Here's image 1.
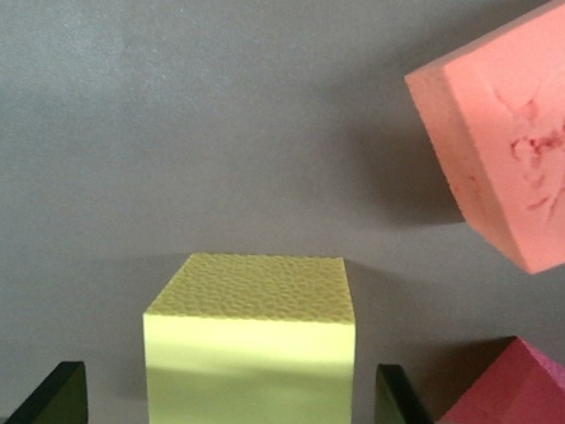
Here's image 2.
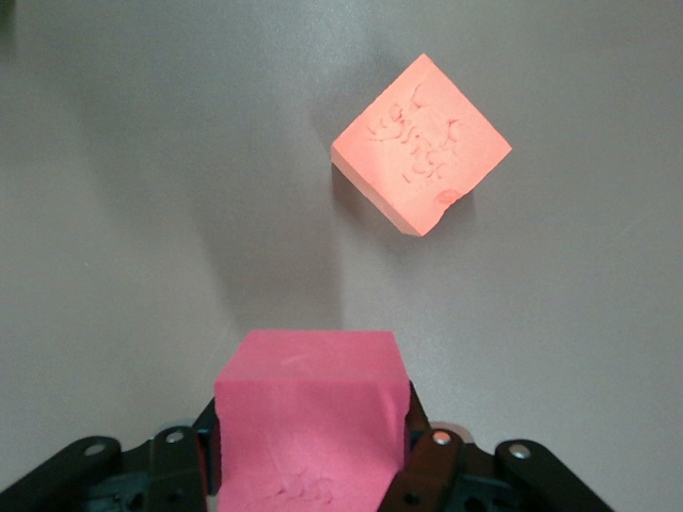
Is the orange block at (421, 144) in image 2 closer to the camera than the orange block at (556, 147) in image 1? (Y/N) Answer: N
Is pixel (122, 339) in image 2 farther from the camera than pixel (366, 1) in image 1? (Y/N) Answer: Y
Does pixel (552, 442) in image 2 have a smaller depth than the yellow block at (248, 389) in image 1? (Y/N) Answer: N
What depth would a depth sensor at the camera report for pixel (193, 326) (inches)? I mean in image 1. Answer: 5.3 inches
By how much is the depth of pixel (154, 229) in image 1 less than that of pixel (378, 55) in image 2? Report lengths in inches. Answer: 1.8 inches
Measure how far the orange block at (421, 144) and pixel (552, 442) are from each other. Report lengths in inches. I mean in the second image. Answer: 8.6 inches
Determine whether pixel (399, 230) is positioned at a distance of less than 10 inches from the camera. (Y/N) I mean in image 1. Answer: Y
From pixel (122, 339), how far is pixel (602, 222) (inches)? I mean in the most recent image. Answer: 12.2 inches
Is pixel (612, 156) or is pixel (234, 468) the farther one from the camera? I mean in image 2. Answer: pixel (612, 156)
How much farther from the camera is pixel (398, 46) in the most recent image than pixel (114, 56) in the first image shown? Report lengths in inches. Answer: 2.4 inches
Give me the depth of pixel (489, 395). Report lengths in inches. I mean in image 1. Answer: 7.5 inches
